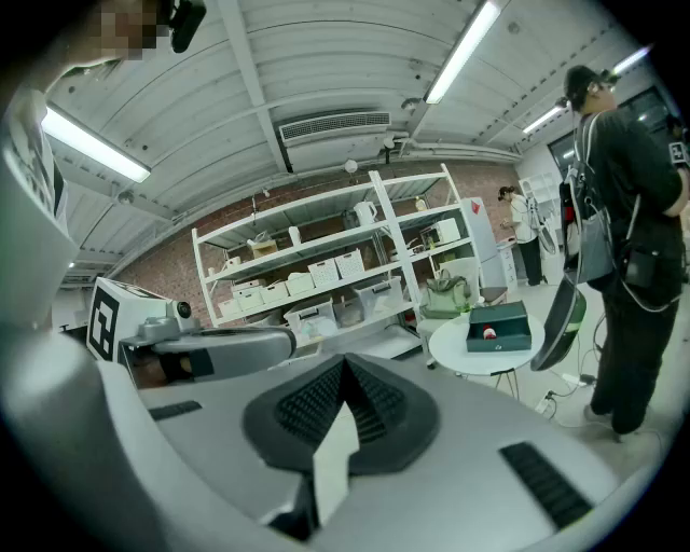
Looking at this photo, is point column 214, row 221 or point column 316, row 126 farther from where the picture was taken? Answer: Point column 214, row 221
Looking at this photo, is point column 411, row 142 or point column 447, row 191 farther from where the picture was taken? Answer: Point column 447, row 191
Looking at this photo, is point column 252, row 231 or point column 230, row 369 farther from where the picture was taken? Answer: Point column 252, row 231
